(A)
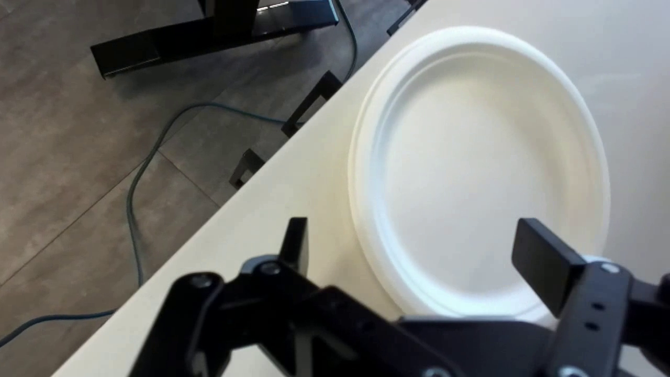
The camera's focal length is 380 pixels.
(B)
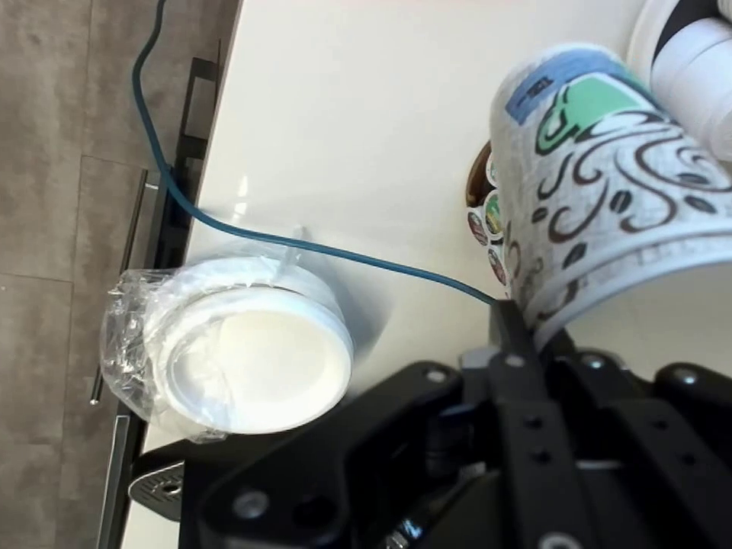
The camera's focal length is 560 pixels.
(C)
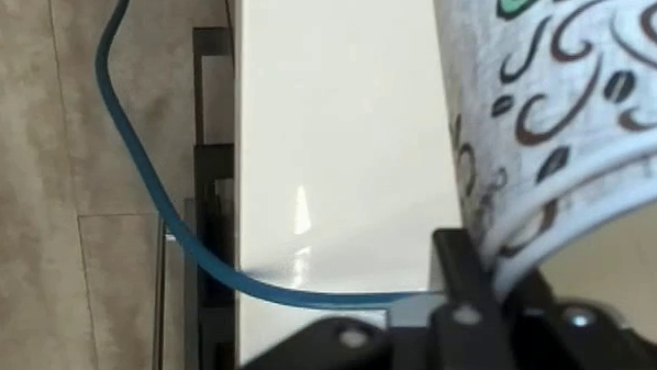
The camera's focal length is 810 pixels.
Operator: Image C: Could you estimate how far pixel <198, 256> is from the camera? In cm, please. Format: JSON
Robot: {"value_cm": 41.8}
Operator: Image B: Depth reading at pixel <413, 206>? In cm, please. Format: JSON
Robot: {"value_cm": 62.4}
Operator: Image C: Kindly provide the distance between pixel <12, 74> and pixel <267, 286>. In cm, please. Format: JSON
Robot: {"value_cm": 105.3}
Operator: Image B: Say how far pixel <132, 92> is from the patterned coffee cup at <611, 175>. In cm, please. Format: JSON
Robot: {"value_cm": 153.9}
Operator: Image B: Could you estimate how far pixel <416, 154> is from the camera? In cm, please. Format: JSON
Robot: {"value_cm": 57.9}
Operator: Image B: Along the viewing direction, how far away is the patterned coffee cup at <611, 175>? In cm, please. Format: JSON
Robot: {"value_cm": 14.4}
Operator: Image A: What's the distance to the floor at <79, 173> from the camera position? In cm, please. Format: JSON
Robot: {"value_cm": 98.1}
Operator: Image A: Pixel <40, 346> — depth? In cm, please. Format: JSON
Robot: {"value_cm": 95.2}
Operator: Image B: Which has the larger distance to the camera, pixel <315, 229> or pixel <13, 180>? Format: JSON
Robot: {"value": "pixel <13, 180>"}
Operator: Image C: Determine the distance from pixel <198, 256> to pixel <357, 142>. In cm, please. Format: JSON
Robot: {"value_cm": 10.8}
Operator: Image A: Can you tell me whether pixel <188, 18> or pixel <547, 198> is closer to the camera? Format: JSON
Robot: {"value": "pixel <547, 198>"}
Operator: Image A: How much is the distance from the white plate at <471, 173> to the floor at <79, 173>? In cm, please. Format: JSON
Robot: {"value_cm": 102.8}
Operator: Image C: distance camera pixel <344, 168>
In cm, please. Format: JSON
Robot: {"value_cm": 38.4}
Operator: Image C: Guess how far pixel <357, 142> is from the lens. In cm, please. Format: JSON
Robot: {"value_cm": 37.7}
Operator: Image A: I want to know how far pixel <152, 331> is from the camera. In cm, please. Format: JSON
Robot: {"value_cm": 8.9}
